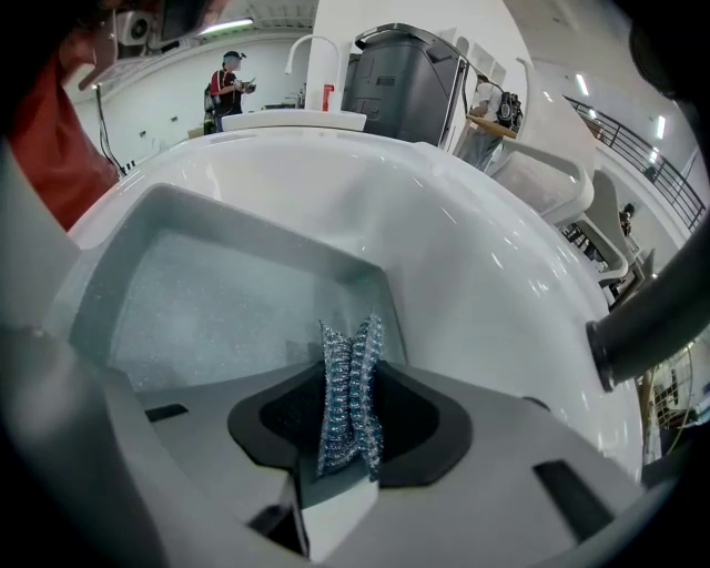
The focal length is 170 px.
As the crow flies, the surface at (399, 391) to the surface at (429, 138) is 1132 millimeters.
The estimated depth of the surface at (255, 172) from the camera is 146 millimeters.
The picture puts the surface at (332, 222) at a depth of 193 millimeters.
